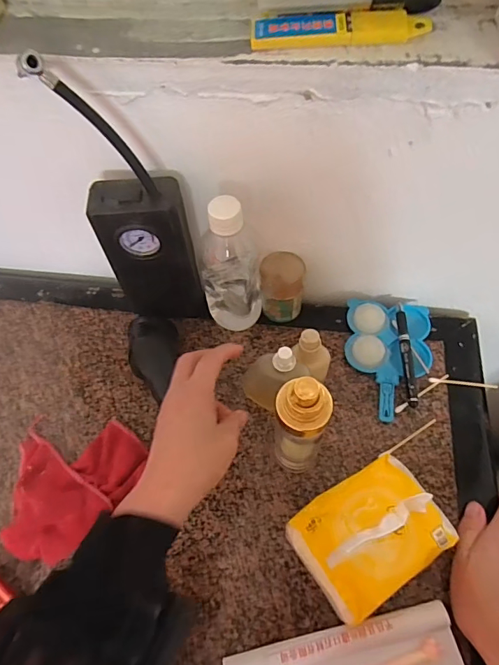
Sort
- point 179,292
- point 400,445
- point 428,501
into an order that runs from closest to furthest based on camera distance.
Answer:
point 428,501, point 400,445, point 179,292

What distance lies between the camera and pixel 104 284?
56.7 centimetres

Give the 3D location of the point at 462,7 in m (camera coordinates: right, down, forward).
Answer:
(0.158, -0.242, 0.327)

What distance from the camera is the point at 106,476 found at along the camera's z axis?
17.17 inches

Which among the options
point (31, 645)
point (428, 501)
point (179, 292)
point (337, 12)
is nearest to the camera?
point (31, 645)

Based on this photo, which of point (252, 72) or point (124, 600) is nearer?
point (124, 600)

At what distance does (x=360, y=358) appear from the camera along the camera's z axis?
49.1 cm

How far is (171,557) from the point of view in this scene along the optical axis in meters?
0.409

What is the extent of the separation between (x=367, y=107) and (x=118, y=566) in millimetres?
369

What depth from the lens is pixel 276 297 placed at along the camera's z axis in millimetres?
493

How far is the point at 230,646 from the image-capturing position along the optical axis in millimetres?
373

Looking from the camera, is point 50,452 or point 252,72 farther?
point 50,452

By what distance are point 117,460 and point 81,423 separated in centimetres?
6.6

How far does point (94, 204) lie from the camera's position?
395 millimetres

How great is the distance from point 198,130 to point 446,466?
39.6cm

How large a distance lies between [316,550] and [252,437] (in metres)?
0.133

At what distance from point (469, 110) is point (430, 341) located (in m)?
0.250

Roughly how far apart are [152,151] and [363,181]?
0.642 feet

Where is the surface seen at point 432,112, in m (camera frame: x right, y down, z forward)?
(0.140, -0.168, 0.335)

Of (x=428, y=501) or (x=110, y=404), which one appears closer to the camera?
(x=428, y=501)

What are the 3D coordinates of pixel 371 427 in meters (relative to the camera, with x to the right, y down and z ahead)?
(0.128, 0.100, 0.460)

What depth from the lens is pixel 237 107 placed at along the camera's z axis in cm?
35.8

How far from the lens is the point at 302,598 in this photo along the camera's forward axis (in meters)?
0.389
